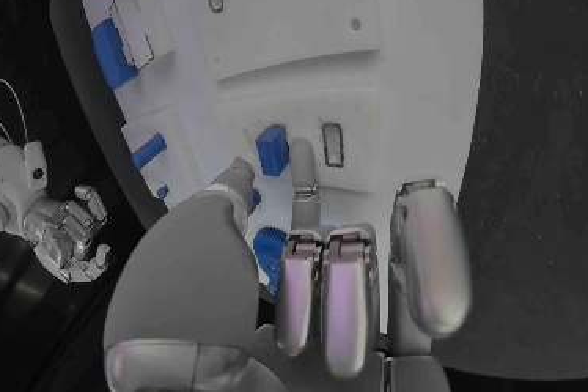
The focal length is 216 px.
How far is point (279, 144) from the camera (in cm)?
12.4
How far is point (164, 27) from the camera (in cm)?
12.6
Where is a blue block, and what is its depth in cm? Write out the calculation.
Position in the image: (272, 153)
Opposite edges: (257, 154), (289, 148)
Apparent size = √((289 - 257)² + (154 - 148)²) = 33 px
Real size ≈ 1.9 cm
Depth = focal length × real size / apparent size = 216 × 1.9 / 33 = 12.4 cm
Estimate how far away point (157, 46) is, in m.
0.127
